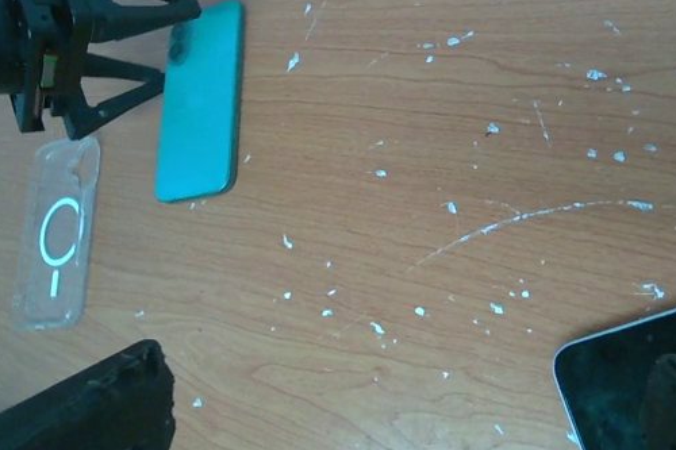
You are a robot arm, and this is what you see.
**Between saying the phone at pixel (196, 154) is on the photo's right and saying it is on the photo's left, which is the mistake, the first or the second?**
the first

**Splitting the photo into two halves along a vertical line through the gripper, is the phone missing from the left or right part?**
right

